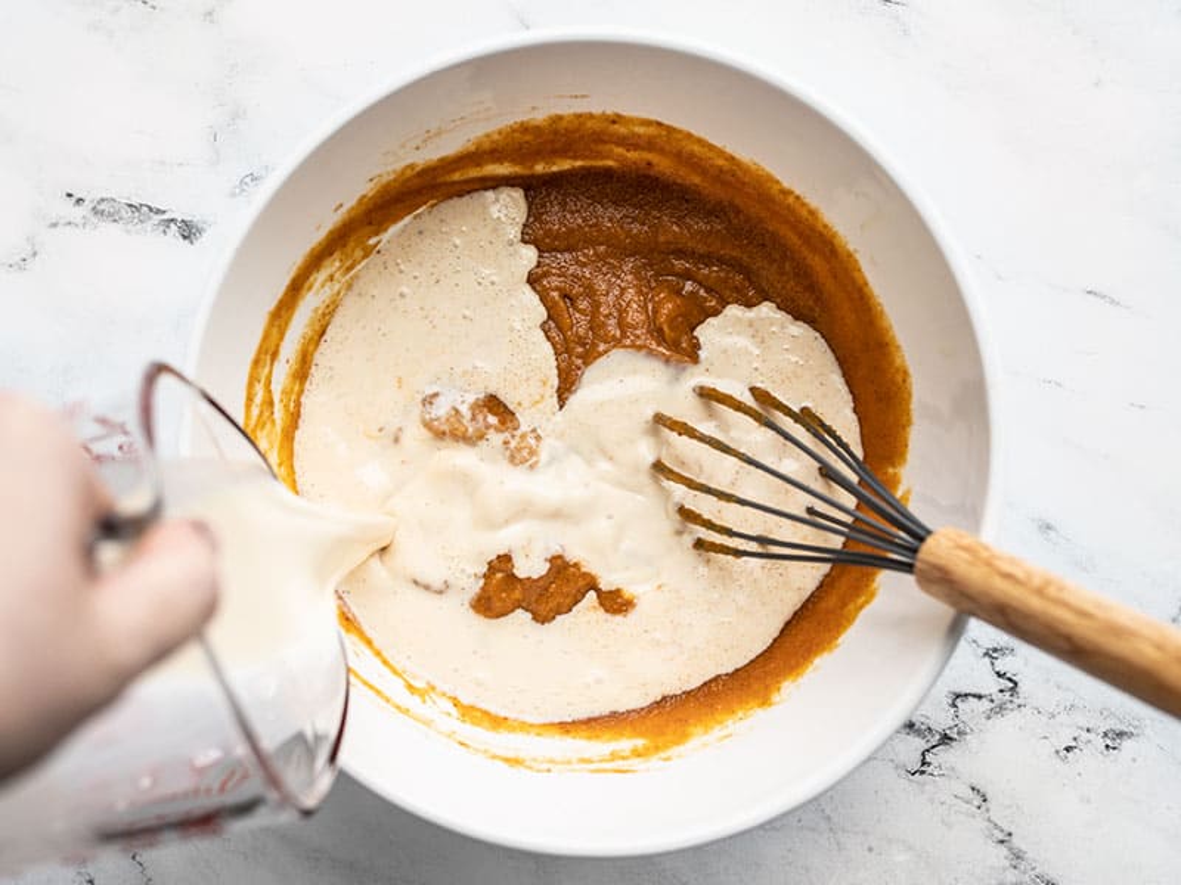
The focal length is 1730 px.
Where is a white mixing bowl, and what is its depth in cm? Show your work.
Location: (935, 462)
Endpoints: (563, 37), (752, 822)
Size in the image = √((752 - 563)² + (822 - 37)²) = 807 px
True size ≈ 26.5 cm
Depth = focal length · true size / size in the image = 1730 · 26.5 / 807 = 56.8 cm
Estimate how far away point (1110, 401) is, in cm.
61.8
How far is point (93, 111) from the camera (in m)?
0.613
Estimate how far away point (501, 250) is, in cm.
61.6
